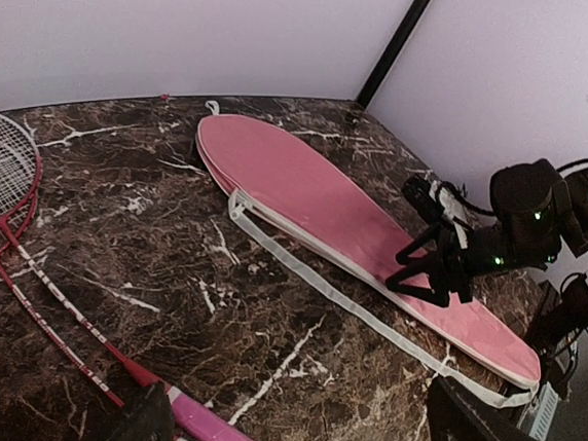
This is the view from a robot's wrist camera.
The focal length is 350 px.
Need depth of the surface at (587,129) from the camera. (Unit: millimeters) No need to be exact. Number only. 589
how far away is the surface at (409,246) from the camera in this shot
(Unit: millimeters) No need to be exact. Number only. 446
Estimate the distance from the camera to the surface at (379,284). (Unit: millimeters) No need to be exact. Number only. 443
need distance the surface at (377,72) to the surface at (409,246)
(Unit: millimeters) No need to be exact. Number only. 693
